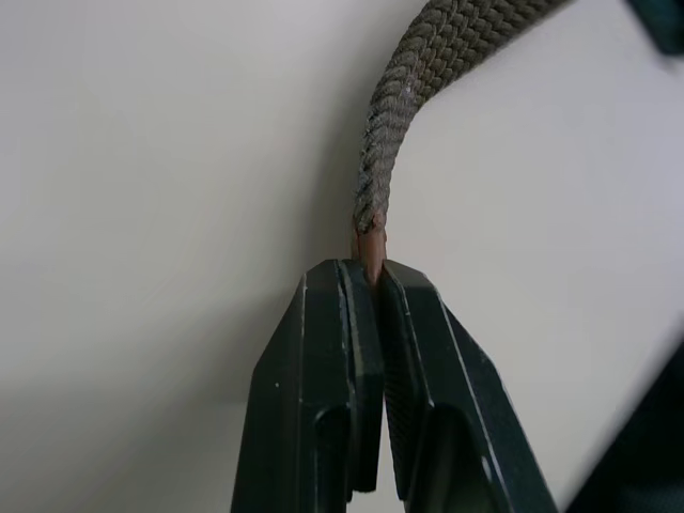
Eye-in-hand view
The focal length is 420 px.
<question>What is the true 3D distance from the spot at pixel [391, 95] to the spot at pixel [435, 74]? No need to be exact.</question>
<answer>Around 1 in, point to point.</answer>
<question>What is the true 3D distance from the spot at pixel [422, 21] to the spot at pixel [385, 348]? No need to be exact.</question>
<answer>Around 3 in, point to point.</answer>
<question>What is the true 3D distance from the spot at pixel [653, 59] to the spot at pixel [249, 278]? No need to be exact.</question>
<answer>Around 8 in, point to point.</answer>
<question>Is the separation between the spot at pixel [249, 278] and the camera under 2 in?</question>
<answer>no</answer>
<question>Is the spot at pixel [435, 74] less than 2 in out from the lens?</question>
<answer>no</answer>
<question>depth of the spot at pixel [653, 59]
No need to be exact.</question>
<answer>Its depth is about 7 in.</answer>
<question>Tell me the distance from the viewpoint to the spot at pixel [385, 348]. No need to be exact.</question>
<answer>Close to 3 in.</answer>
